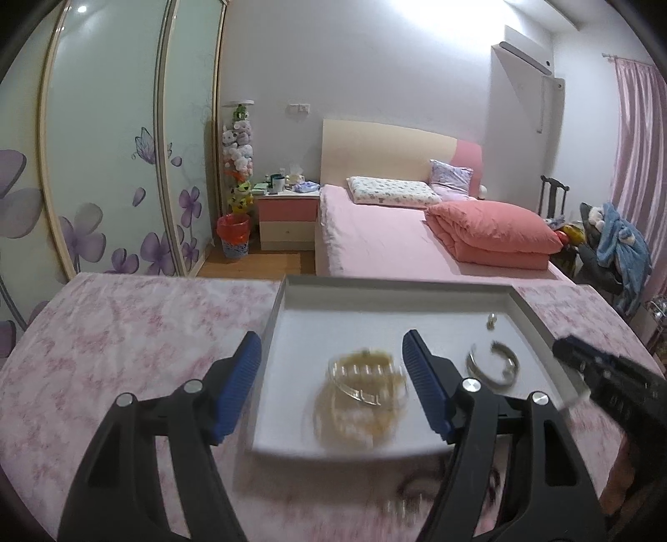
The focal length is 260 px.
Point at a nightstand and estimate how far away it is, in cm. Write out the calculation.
Position in the image: (288, 215)
Endpoints: (286, 190), (287, 250)
Apparent size = sqrt((287 - 286)**2 + (250 - 190)**2) = 60 px
Real size ~ 46.4 cm
Distance = focal length * real size / apparent size = 260 * 46.4 / 60 = 201.1 cm
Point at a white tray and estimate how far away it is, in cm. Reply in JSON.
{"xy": [323, 319], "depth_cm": 29.1}
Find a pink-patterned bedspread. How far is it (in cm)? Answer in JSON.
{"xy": [130, 337], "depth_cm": 22.7}
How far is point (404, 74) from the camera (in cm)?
162.2
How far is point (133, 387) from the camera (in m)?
0.175
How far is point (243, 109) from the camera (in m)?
1.570
